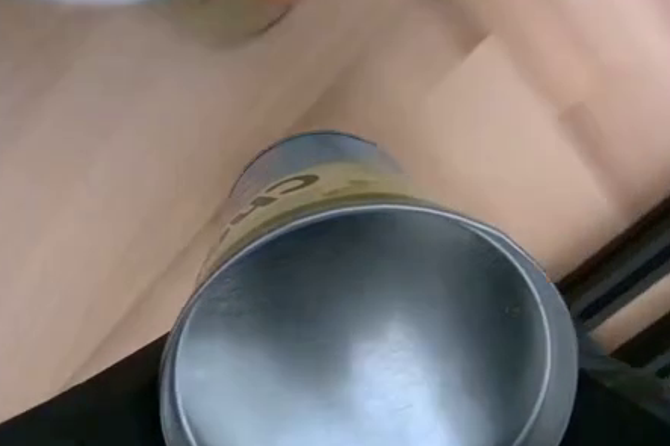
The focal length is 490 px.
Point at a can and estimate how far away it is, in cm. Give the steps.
Location: (371, 356)
Opposite edges: (197, 290), (559, 441)
Span in pixels = √((559 - 197)² + (441 - 290)²) = 392 px
Real span ≈ 6.5 cm
Depth = focal length · real span / span in pixels = 490 · 6.5 / 392 = 8.1 cm
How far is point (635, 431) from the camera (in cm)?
6.7
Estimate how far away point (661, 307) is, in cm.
24.2
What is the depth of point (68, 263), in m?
0.192
